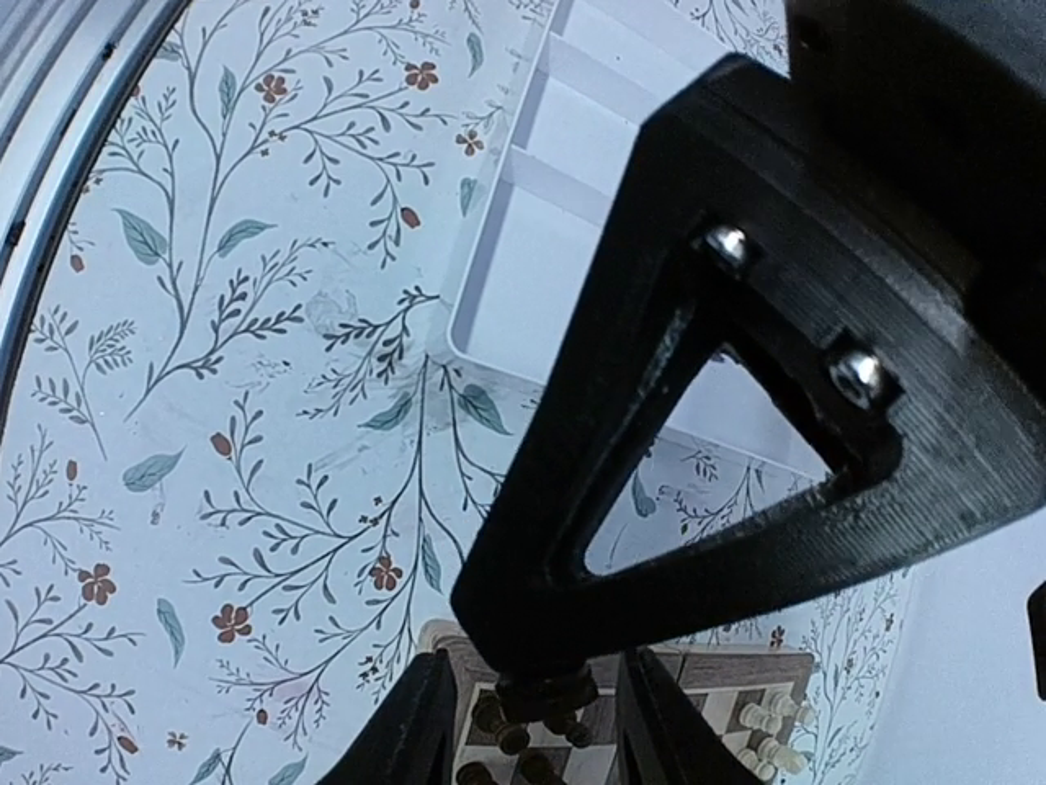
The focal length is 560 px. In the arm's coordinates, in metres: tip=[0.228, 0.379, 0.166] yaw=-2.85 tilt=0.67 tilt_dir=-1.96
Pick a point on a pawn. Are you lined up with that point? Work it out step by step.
Pawn: pixel (514, 740)
Where the gripper would land, going straight down: (370, 531)
Gap right in the picture ≈ 0.053 m
Gap up in the picture ≈ -0.104 m
Picture right, in the arm's axes = (cos(yaw), sin(yaw)) = (cos(-2.85), sin(-2.85)) = (-0.958, -0.287)
Picture up, in the arm's axes = (-sin(yaw), cos(yaw)) = (0.287, -0.958)
Move = gap right × picture right + gap up × picture up = 0.053 × (-0.958, -0.287) + (-0.104) × (0.287, -0.958) = (-0.081, 0.084) m
New position = tip + move = (0.228, 0.379) + (-0.081, 0.084) = (0.147, 0.463) m
Distance to move = √((-0.081)² + 0.084²) = 0.117 m
Lined up (within 0.02 m)? 0.117 ≥ 0.02, so no
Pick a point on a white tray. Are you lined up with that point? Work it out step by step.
White tray: pixel (615, 89)
Where the gripper would land, going straight down: (370, 531)
Gap right in the picture ≈ 0.128 m
Gap up in the picture ≈ 0.234 m
Picture right, in the arm's axes = (cos(yaw), sin(yaw)) = (cos(-2.85), sin(-2.85)) = (-0.958, -0.287)
Picture up, in the arm's axes = (-sin(yaw), cos(yaw)) = (0.287, -0.958)
Move = gap right × picture right + gap up × picture up = 0.128 × (-0.958, -0.287) + 0.234 × (0.287, -0.958) = (-0.055, -0.261) m
New position = tip + move = (0.228, 0.379) + (-0.055, -0.261) = (0.173, 0.118) m
Distance to move = √((-0.055)² + (-0.261)²) = 0.267 m
Lined up (within 0.02 m)? 0.267 ≥ 0.02, so no
